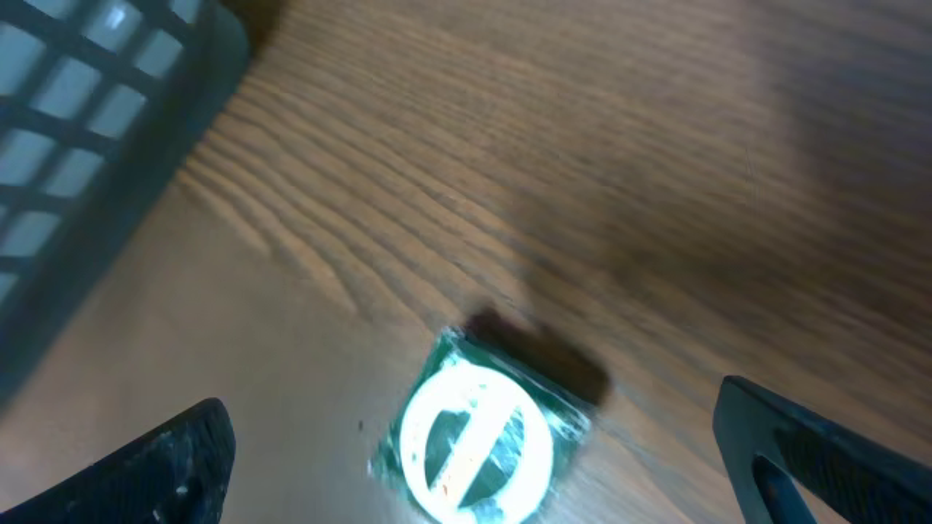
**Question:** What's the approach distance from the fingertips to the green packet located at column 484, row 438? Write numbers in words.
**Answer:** Five centimetres.

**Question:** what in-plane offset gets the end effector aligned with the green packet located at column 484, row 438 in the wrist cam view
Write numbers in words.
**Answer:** One centimetre right, five centimetres down.

